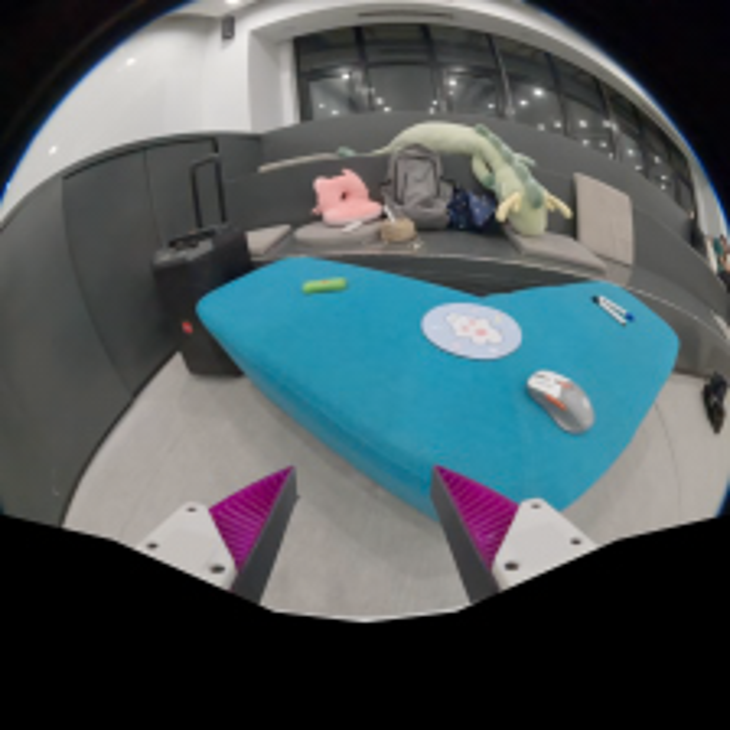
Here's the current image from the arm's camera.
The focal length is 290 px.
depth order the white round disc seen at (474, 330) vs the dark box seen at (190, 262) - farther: dark box
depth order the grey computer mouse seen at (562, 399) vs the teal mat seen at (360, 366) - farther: teal mat
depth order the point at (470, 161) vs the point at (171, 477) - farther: point at (470, 161)
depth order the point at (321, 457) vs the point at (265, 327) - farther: point at (321, 457)
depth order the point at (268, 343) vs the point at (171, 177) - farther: point at (171, 177)
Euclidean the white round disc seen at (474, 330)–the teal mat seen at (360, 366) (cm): 24
